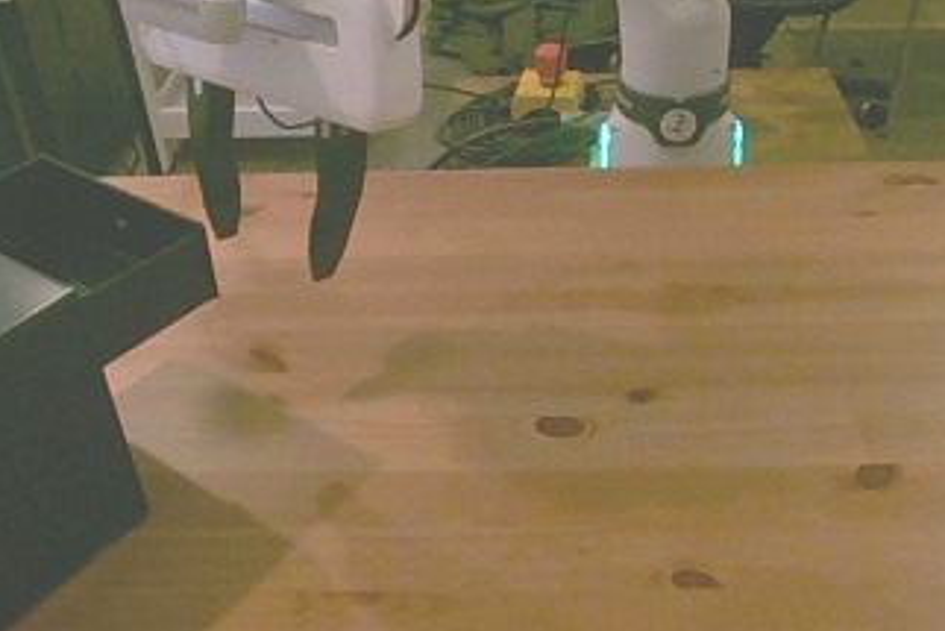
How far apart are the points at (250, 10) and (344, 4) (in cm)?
7.6
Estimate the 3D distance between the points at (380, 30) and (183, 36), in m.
0.153
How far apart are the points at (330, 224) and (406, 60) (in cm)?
10.9
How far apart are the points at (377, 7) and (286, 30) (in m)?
0.066
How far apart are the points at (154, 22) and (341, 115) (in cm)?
15.6
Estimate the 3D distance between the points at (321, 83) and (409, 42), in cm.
5.2
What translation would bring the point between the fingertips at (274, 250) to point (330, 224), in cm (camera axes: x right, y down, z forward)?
4.0, -1.4, -4.5
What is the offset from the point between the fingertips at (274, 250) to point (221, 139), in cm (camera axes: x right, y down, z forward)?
-3.0, -6.5, -0.2
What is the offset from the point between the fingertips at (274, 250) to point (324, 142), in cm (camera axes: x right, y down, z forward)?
4.0, -5.7, -6.8
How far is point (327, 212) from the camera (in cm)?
61.8
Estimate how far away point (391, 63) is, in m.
0.560
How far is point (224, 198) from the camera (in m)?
0.682
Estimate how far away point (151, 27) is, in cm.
66.0
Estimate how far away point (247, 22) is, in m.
0.606
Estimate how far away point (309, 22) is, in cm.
58.0
